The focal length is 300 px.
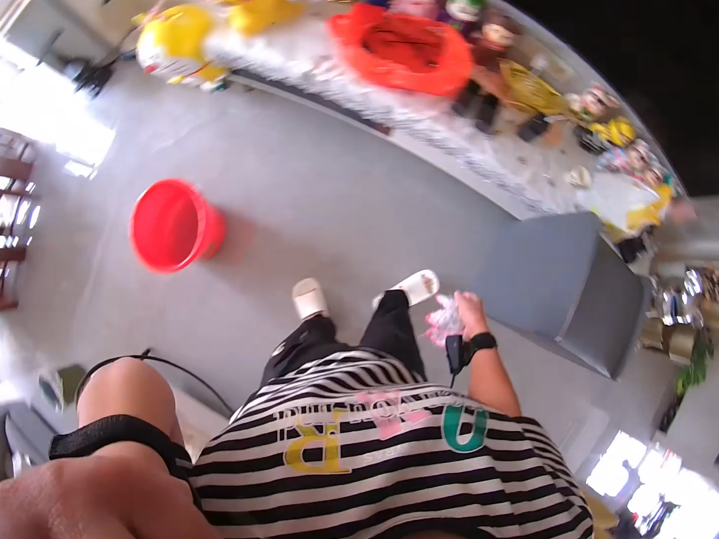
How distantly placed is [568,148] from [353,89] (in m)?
0.792

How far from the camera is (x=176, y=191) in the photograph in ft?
2.765

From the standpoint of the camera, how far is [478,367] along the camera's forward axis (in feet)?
1.482

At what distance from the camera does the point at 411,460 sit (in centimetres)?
17.9

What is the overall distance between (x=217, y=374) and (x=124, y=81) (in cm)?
165.7

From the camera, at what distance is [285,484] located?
156 mm

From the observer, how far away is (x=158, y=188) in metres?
0.837

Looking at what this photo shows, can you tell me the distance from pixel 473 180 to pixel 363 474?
1029 mm

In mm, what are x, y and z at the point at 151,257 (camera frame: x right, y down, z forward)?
(-677, -38, 823)

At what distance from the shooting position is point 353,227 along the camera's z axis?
3.960 feet

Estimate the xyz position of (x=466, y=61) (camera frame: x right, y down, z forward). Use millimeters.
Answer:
(294, -545, 624)

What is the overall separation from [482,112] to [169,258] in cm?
108.3

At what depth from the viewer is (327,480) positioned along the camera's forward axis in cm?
16.2

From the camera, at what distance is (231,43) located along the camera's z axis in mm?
724

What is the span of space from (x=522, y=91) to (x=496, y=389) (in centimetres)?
85.3

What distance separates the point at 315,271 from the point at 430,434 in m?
1.025

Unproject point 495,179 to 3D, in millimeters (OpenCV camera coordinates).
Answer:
(454, -296, 902)

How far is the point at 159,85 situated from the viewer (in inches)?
41.78
